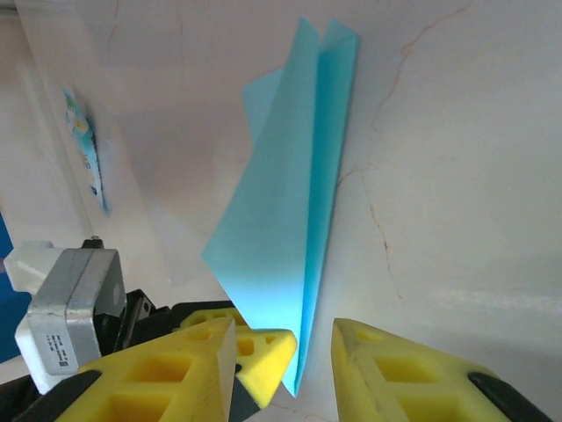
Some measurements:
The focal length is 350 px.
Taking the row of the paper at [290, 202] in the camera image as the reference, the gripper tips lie below it.
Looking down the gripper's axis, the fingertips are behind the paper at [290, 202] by 9cm.
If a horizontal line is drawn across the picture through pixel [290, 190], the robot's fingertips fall below it.
